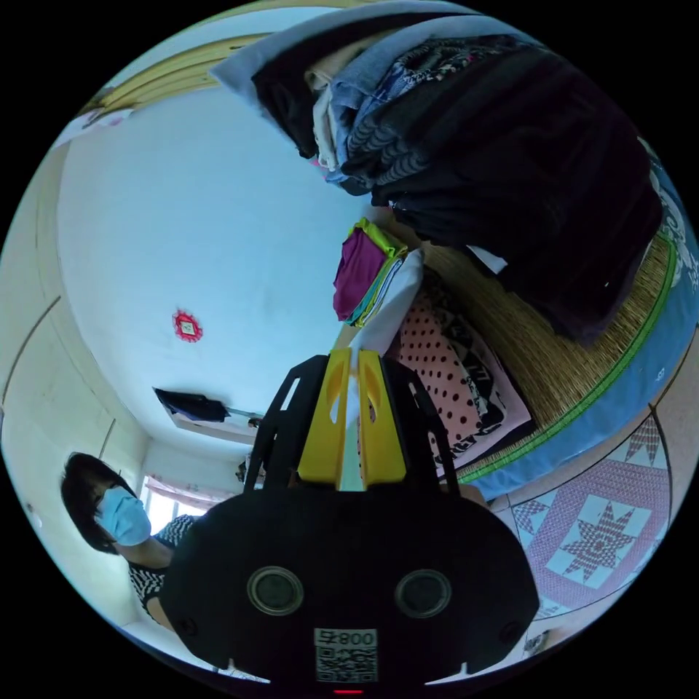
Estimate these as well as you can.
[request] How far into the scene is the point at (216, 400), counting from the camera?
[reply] ~2149 millimetres.
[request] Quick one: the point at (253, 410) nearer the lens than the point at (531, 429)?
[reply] No.
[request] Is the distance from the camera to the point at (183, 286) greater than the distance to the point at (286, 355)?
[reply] No.
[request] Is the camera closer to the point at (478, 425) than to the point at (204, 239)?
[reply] Yes.
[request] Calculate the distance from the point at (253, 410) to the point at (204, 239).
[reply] ~2000 millimetres.
